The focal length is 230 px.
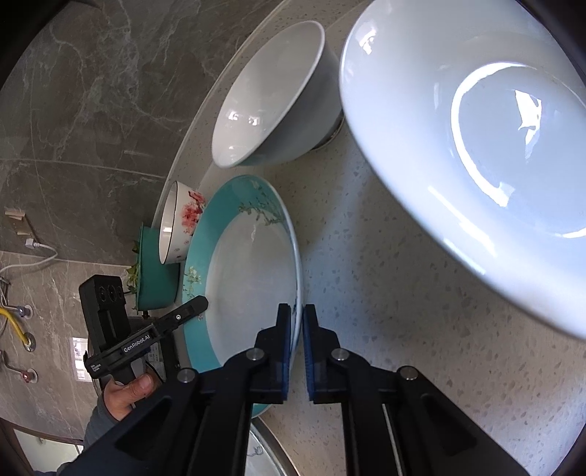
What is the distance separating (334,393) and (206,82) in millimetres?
327

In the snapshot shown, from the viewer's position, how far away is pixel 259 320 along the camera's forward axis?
0.19 m

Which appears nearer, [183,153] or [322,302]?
[322,302]

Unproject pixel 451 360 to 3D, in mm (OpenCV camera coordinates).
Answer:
(80, 56, 84)

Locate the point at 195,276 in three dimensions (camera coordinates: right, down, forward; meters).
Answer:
(-0.124, 0.031, 0.264)

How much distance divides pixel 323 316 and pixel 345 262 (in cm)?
4.1

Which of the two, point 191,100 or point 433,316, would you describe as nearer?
point 433,316

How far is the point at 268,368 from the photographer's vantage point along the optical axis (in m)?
0.07

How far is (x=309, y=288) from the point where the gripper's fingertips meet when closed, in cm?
3.4

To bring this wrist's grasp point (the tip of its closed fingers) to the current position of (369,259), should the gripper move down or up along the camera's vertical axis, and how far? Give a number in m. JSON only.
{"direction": "up", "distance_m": 0.032}

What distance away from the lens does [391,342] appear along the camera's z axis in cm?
11.1

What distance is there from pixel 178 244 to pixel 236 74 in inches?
8.76

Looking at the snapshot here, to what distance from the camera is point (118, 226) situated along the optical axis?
0.42 meters

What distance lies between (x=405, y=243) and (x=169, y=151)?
361 millimetres

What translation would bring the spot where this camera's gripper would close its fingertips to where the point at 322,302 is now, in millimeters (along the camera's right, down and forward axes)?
(18, -1, 22)

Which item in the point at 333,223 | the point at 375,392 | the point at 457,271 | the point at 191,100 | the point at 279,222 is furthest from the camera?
the point at 191,100

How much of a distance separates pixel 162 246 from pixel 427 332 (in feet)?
1.16

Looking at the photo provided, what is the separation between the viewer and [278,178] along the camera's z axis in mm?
197

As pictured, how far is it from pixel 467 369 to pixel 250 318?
0.18 meters

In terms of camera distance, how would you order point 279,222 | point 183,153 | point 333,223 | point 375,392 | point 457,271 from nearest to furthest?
point 375,392 → point 457,271 → point 333,223 → point 279,222 → point 183,153

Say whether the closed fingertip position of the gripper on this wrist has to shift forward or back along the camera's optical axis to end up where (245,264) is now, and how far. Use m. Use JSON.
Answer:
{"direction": "forward", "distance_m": 0.086}

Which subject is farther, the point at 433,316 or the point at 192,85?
the point at 192,85

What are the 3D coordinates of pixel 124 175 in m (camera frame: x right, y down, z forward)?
(-0.310, -0.138, 0.306)

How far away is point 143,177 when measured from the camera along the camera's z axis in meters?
0.33

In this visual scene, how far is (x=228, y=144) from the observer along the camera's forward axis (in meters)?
0.16

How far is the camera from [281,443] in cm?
16.3

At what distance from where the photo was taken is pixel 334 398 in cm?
6.3
